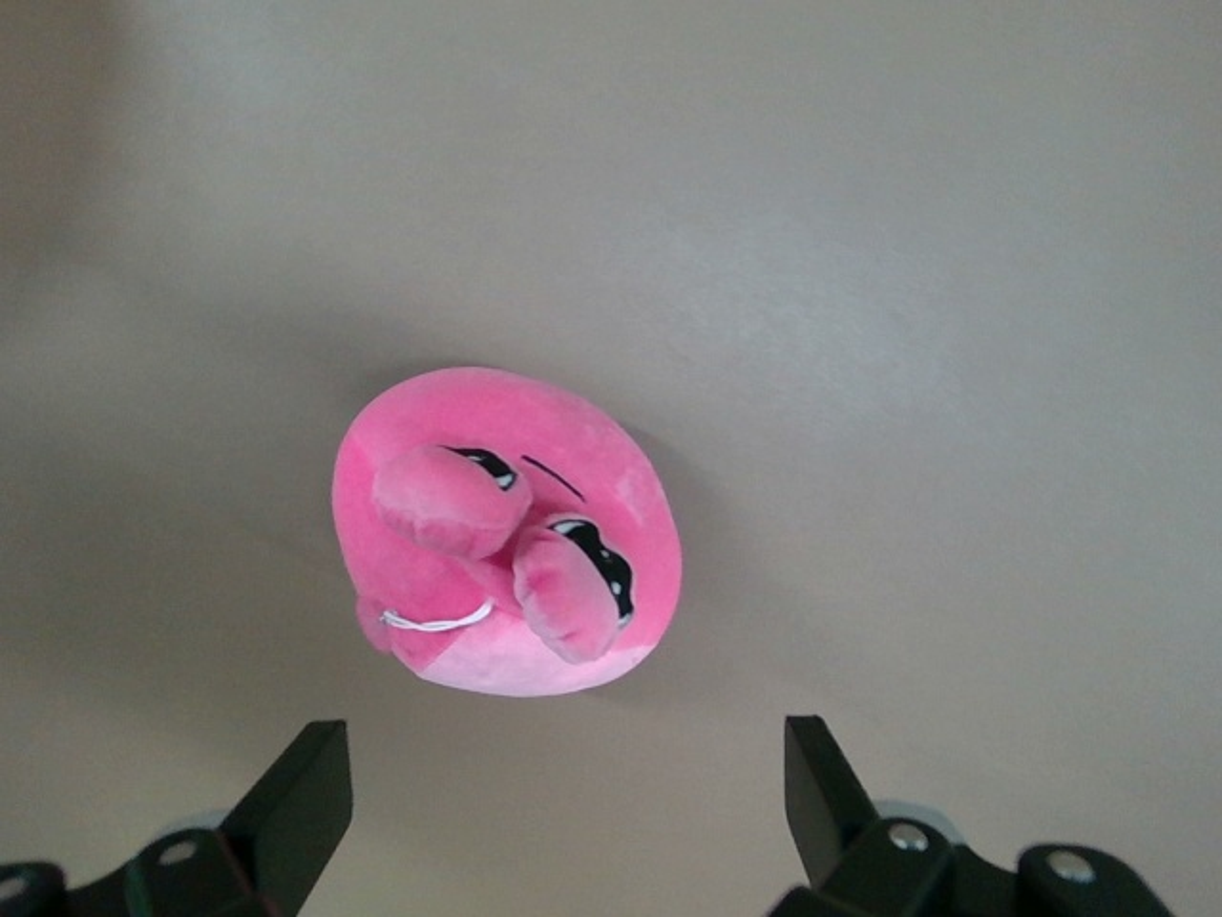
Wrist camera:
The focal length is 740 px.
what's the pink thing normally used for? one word Play
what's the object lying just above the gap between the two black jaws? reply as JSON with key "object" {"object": "plush toy"}
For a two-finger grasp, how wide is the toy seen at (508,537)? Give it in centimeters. approx. 15.4 cm
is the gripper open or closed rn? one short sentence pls The gripper is open.
